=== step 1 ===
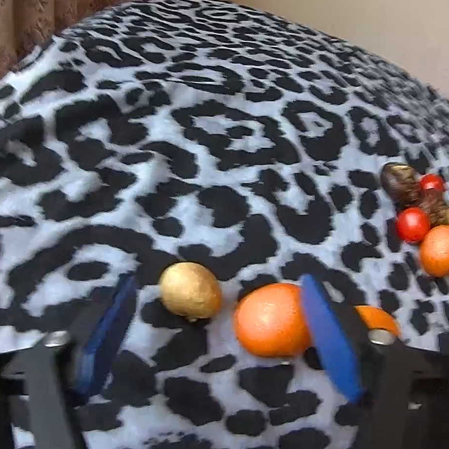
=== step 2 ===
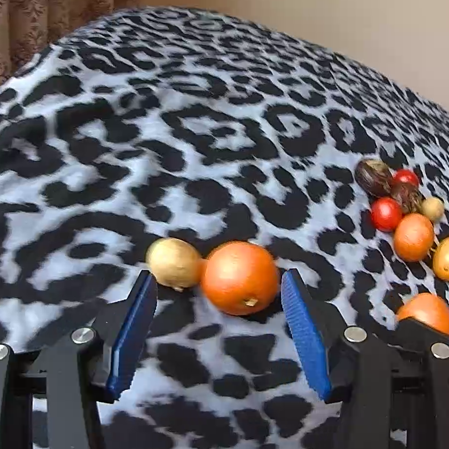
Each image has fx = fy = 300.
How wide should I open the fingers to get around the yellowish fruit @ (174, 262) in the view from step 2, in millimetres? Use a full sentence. Width-wise, the yellowish fruit @ (174, 262) in the view from step 2 comes in at 31 mm.
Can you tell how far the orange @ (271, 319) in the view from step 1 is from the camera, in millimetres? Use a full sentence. The camera's distance to the orange @ (271, 319) in the view from step 1 comes out to 120 mm.
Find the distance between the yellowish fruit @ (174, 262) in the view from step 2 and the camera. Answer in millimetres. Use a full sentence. The depth of the yellowish fruit @ (174, 262) in the view from step 2 is 148 mm.
